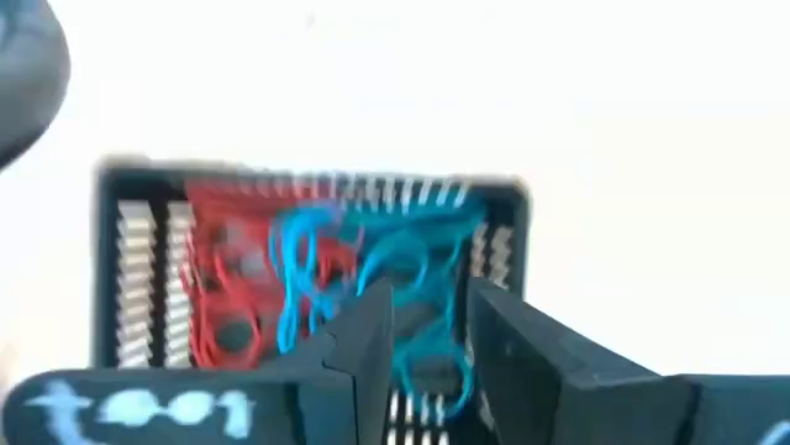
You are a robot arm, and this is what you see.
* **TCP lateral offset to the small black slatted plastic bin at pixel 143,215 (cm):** left: 11.2
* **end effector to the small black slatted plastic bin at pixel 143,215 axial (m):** 0.054
